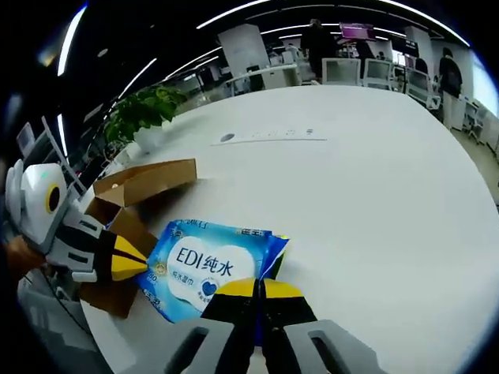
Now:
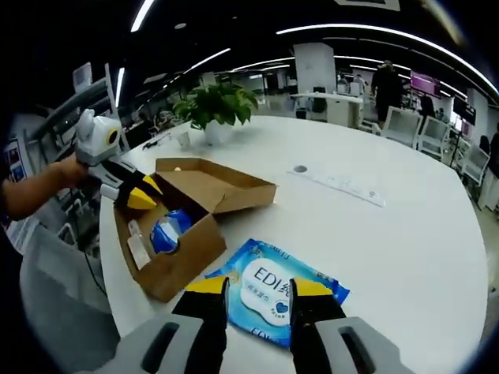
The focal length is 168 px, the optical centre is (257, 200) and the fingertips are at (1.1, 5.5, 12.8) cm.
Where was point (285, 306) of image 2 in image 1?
[212, 285]
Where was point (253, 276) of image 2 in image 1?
[176, 260]
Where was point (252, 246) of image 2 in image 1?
[171, 229]
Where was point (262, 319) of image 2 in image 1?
[192, 307]
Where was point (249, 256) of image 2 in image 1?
[172, 241]
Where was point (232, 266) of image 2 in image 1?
[157, 257]
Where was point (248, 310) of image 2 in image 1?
[178, 300]
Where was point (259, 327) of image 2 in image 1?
[193, 319]
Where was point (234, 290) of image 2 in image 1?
[164, 283]
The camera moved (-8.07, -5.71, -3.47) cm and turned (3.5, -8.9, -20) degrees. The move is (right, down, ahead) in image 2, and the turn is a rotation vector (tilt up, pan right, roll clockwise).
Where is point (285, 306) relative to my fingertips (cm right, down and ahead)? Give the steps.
Match in image 1: (212, 285)
Lens distortion: too large to triangulate
Estimated depth: about 17.3 cm
Right of the camera: about 3.4 cm
Down from the camera: about 12.9 cm
Offset = (right, down, depth) - fingertips = (3.4, 12.9, 17.3) - (1.1, 5.5, 12.8) = (2.3, 7.4, 4.5) cm
Would closing now pinch that exact spot? no
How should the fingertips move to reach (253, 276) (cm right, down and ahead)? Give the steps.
Match in image 1: (176, 260)
Lens distortion: too large to triangulate
Estimated depth: about 21.1 cm
Right of the camera: about -0.6 cm
Down from the camera: about 10.3 cm
Offset = (right, down, depth) - fingertips = (-0.6, 10.3, 21.1) - (1.1, 5.5, 12.8) = (-1.7, 4.8, 8.3) cm
Would closing now pinch that exact spot? no
